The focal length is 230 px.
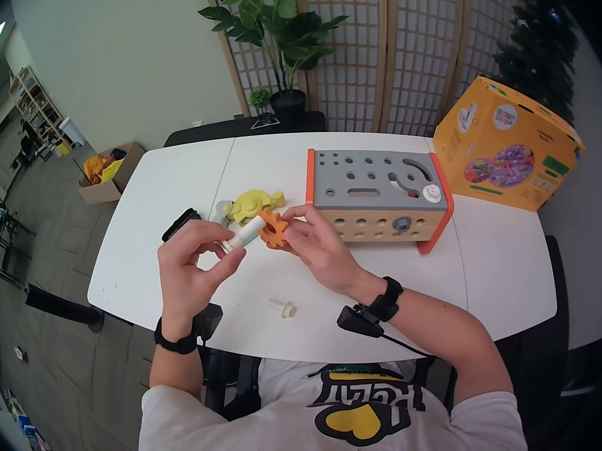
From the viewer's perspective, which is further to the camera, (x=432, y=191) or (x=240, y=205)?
(x=240, y=205)

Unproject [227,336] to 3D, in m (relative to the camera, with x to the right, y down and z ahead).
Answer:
(-0.148, 0.232, 0.420)

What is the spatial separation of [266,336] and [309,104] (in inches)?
47.06

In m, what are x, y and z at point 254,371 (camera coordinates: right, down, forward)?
(-0.127, 0.423, 0.562)

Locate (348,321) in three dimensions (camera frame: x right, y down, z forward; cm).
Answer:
(7.0, 13.7, 30.6)

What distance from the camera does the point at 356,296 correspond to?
0.947ft

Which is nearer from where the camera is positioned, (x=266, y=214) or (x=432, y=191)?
(x=266, y=214)

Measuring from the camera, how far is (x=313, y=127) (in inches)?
47.51

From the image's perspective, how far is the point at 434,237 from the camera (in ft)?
1.273

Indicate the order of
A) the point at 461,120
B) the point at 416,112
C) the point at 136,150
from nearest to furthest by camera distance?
1. the point at 461,120
2. the point at 416,112
3. the point at 136,150

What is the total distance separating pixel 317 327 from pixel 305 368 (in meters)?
0.099

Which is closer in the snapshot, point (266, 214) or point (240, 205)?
point (266, 214)

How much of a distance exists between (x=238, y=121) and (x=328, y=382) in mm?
1434

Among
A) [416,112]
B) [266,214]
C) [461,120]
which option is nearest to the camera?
[266,214]

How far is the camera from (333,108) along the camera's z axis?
120.8cm

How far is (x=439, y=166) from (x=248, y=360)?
0.677 metres

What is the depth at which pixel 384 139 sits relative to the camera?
2.081 ft

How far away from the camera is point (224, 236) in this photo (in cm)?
25.2

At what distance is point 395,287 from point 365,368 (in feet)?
0.754

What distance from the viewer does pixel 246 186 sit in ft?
1.950

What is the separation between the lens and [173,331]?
0.232 m

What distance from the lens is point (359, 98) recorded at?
1123mm

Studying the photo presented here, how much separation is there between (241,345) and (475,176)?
2.148ft
